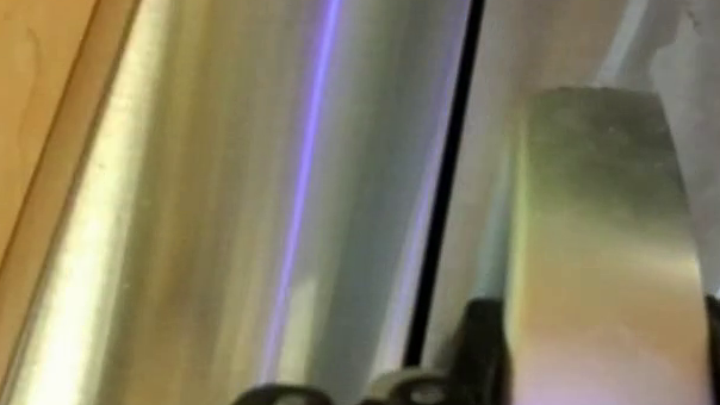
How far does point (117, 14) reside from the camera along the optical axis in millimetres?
296

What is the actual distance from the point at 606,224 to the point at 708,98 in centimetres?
6.4

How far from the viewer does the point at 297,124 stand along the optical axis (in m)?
0.200

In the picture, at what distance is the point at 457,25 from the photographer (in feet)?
0.702

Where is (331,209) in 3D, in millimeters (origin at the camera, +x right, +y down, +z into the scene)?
(-6, 2, 192)

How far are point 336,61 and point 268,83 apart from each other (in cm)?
1.7

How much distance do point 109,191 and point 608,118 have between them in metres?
0.109

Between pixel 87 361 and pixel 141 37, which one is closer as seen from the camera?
pixel 87 361

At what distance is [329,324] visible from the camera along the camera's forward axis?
0.182 meters

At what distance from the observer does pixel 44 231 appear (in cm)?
26.5

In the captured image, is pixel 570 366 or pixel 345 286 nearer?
pixel 570 366

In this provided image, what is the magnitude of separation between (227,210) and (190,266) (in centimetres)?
1.5

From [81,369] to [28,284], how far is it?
0.290 ft

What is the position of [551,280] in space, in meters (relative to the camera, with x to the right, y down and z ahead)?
(0.035, 0.014, 0.157)

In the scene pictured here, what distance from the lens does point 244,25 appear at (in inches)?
8.29

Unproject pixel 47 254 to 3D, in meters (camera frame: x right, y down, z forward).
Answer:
(-0.090, 0.016, 0.262)

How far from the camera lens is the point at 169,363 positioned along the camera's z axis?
0.585 feet

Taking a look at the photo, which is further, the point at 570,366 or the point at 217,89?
the point at 217,89

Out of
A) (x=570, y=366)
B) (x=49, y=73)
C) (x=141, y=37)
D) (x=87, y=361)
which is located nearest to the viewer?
(x=570, y=366)

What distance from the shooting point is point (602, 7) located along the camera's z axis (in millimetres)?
218

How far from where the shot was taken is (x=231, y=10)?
8.35 inches

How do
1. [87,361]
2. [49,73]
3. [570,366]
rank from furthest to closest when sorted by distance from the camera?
1. [49,73]
2. [87,361]
3. [570,366]

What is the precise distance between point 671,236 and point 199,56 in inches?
4.41
